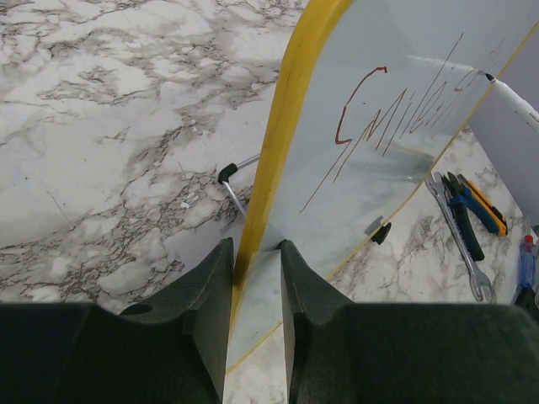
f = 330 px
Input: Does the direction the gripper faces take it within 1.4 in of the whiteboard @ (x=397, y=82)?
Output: Nope
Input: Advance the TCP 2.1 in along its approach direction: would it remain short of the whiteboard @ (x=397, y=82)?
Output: Nope
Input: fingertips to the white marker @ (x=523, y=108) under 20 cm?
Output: Nope
